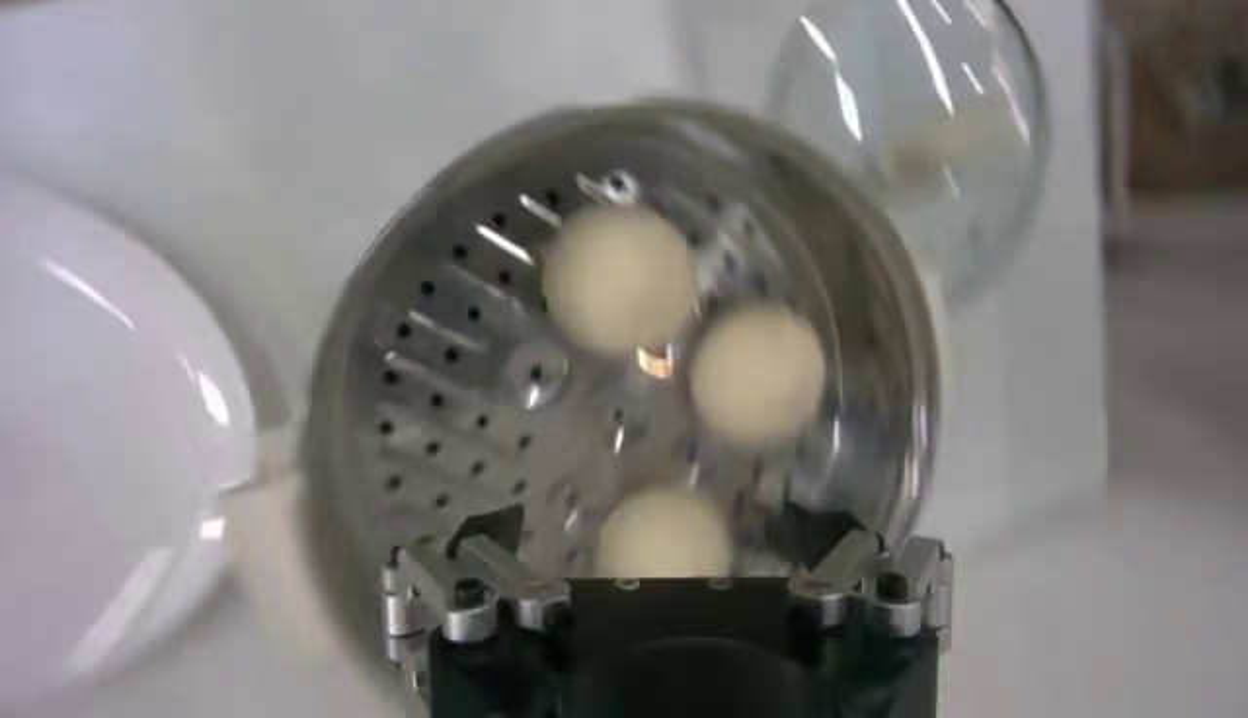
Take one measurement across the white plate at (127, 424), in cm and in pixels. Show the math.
Real size: about 26.3 cm
Edge pixels: (127, 237), (127, 660)
Apparent size = 660 - 237 = 423 px
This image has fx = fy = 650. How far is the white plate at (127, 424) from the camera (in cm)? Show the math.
Depth = focal length * real size / apparent size = 650 * 26.3 / 423 = 40.4 cm
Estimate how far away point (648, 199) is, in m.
0.334
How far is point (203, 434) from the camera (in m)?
0.401
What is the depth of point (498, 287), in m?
0.317
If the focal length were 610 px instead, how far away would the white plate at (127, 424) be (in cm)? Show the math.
Depth = focal length * real size / apparent size = 610 * 26.3 / 423 = 37.9 cm
